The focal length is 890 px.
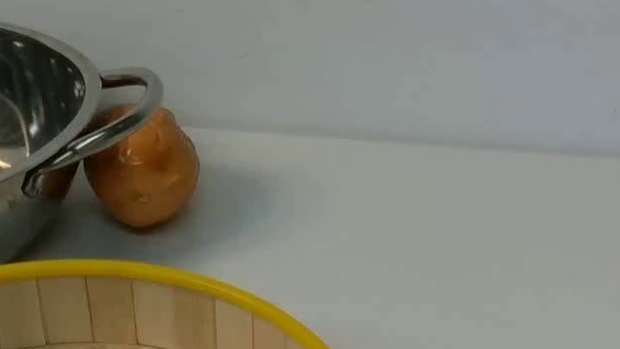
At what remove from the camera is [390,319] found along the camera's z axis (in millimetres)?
412

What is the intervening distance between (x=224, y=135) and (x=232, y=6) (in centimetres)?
8.8

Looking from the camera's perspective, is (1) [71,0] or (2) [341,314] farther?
(1) [71,0]

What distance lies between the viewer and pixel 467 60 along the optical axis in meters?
0.568

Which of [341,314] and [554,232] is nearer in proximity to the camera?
[341,314]

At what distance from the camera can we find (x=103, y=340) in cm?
35.0

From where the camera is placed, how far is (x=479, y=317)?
0.414 meters

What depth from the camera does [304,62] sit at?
0.585 metres

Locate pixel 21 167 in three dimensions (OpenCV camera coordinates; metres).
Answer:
(-0.125, -0.003, 0.388)

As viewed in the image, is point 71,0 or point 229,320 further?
point 71,0

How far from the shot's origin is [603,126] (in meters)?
0.577

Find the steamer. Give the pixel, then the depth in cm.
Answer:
(93, 314), 34.4 cm

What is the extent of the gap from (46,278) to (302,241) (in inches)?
6.65

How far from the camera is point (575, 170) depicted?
0.562m

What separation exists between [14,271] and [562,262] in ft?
0.897

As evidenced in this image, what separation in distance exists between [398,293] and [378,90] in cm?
19.3

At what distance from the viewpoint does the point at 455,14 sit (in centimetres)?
55.4

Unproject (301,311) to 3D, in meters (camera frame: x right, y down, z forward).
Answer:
(-0.004, 0.064, 0.414)
